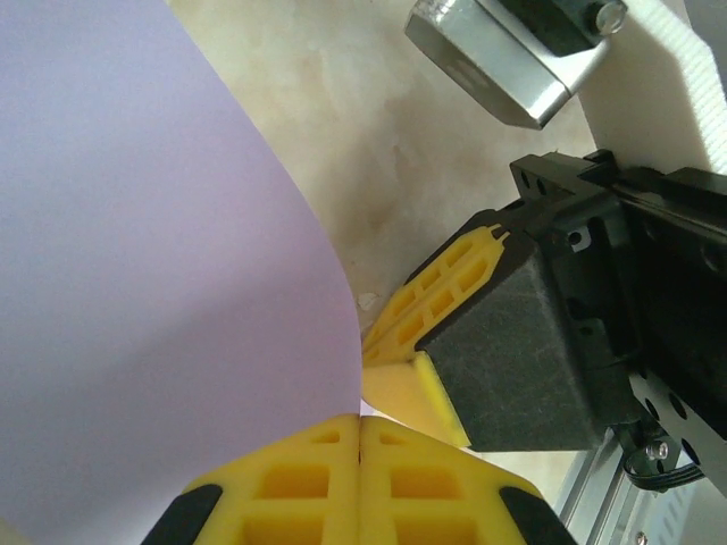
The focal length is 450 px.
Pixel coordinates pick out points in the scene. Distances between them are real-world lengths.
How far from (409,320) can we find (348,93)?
87mm

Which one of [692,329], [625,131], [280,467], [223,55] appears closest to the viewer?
[280,467]

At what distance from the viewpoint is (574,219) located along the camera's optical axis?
103 mm

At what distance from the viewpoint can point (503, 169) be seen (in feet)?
0.69

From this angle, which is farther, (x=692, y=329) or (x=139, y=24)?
(x=139, y=24)

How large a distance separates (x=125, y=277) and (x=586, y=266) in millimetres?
116

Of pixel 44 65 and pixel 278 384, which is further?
pixel 278 384

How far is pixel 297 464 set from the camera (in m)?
0.07

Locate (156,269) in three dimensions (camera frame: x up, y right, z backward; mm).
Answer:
(2, -54, -120)

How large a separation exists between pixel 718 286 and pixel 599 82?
0.06 metres

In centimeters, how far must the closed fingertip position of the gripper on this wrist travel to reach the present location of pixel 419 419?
3.7

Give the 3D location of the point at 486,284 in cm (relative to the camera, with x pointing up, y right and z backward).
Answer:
(-0.2, 3.2, -10.9)

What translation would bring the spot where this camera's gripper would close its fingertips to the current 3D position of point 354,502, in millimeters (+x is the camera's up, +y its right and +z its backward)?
(4, -1, 34)

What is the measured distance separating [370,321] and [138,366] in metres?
0.08

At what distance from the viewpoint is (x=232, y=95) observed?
0.14 m

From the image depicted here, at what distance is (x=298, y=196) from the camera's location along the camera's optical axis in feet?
0.48

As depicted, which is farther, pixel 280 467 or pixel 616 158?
pixel 616 158

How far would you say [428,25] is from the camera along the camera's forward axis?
9.7 cm

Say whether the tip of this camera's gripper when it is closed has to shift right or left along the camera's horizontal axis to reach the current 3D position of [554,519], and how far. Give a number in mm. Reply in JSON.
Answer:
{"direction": "right", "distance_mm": 25}

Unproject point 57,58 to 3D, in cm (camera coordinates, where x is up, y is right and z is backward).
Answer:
(5.4, -7.5, -11.0)

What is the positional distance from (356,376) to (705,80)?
0.12 metres

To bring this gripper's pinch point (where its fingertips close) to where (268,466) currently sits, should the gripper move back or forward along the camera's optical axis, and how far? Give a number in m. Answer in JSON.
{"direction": "back", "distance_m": 0.024}

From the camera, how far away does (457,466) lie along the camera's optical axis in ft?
0.23

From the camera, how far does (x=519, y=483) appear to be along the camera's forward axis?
0.213ft

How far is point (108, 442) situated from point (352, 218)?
9.9cm

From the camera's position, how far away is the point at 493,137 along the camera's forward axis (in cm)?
21.0

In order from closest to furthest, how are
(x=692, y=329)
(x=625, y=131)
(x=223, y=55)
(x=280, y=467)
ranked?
(x=280, y=467)
(x=692, y=329)
(x=625, y=131)
(x=223, y=55)
